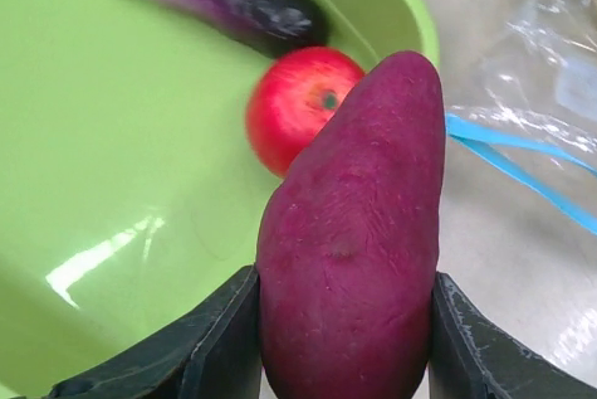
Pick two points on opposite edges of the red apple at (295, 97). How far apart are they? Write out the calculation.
True size ≈ 6.8 cm
Endpoints: (254, 150), (335, 49)
Apparent size = √((335 - 254)² + (150 - 49)²) = 129 px
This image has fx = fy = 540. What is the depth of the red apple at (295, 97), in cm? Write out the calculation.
Distance from the camera = focal length · true size / apparent size = 540 · 6.8 / 129 = 28.5 cm
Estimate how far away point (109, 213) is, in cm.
32.6
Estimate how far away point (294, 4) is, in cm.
32.1
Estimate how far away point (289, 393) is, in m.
0.114
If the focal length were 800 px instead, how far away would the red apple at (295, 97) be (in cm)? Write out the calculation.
Distance from the camera = focal length · true size / apparent size = 800 · 6.8 / 129 = 42.2 cm
